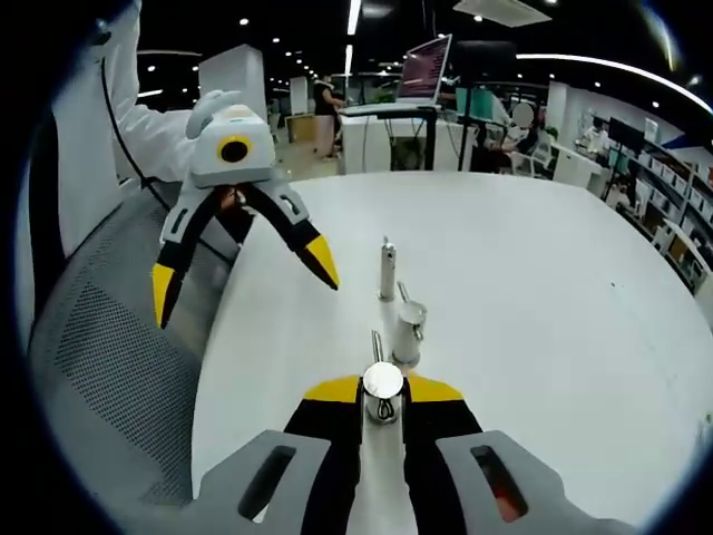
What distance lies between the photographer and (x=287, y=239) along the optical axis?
20.3 centimetres

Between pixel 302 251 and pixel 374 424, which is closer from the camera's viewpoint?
pixel 374 424

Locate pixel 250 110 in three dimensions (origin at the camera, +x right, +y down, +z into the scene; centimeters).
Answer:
(-10.1, -13.6, 14.4)

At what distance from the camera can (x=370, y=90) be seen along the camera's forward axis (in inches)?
151.81

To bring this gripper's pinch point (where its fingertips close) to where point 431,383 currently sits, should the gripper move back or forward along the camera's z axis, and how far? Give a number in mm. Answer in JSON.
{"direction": "back", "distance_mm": 22}

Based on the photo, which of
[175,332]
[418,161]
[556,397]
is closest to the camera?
[556,397]

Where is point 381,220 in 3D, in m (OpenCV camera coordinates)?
(0.017, -0.086, 0.373)

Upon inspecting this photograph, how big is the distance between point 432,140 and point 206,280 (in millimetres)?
825

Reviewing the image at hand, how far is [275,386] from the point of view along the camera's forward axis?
6.81 inches

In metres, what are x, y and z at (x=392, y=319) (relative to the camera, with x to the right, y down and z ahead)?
(0.021, 0.044, 0.227)

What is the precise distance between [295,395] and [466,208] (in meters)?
0.405

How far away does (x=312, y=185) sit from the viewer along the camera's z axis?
0.507m

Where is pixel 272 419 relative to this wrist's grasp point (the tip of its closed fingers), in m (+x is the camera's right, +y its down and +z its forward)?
(-0.082, 0.053, 0.025)

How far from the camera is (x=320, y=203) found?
429 mm

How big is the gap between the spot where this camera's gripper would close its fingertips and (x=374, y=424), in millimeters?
56

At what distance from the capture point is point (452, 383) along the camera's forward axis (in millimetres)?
173

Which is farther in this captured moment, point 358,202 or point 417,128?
point 417,128

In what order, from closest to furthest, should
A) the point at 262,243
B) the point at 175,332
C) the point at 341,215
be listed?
1. the point at 175,332
2. the point at 262,243
3. the point at 341,215

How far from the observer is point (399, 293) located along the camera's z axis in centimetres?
25.4

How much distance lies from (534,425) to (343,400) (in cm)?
17.0

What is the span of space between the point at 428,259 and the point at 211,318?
0.949 feet

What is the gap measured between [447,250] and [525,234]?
172mm

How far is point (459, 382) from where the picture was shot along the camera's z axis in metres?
0.173

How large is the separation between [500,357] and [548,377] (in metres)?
0.058

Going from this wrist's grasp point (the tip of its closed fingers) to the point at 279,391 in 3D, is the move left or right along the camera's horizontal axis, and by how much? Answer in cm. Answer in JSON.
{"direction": "left", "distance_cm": 8.0}

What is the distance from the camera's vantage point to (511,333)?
0.205 m

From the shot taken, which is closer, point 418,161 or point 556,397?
point 556,397
